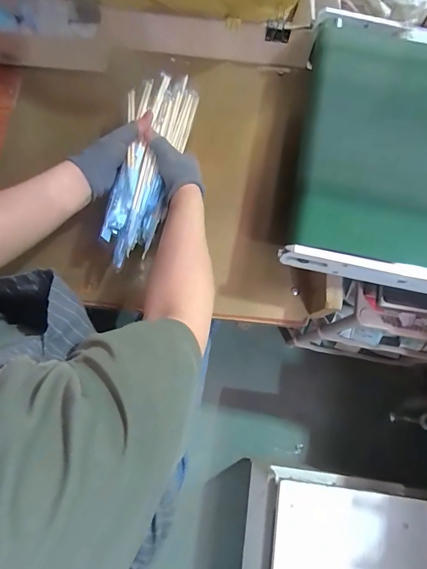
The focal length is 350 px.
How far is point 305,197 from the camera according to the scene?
0.472 metres

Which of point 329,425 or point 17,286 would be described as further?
point 329,425

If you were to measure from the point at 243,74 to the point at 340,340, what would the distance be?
0.578 meters

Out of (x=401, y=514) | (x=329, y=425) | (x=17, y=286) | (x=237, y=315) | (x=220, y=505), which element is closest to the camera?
(x=17, y=286)

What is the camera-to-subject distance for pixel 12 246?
0.453 m

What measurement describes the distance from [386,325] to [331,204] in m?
0.256

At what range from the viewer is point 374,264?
0.444m

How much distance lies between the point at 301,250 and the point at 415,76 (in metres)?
0.348

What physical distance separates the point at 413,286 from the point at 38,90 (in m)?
0.696

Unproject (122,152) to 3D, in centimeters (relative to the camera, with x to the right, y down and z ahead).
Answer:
(-12.8, -18.6, 48.6)

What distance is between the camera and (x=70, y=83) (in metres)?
0.607

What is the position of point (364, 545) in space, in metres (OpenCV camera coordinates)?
(0.304, 0.526, 0.696)

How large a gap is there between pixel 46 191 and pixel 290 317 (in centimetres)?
38.4

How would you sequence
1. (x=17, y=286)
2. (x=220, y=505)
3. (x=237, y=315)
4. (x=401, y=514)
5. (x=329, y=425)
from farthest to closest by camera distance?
(x=329, y=425)
(x=220, y=505)
(x=401, y=514)
(x=237, y=315)
(x=17, y=286)

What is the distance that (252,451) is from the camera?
0.940 meters

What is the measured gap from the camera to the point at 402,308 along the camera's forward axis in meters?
0.557

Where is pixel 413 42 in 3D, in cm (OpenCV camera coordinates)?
(31.5, -38.1, 54.5)

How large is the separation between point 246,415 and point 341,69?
0.827 meters

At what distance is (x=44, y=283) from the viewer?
0.297 meters

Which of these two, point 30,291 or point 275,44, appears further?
point 275,44

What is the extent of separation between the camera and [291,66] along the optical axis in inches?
25.55

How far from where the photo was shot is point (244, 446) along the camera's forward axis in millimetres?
941

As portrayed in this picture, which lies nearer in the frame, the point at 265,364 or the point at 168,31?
the point at 168,31
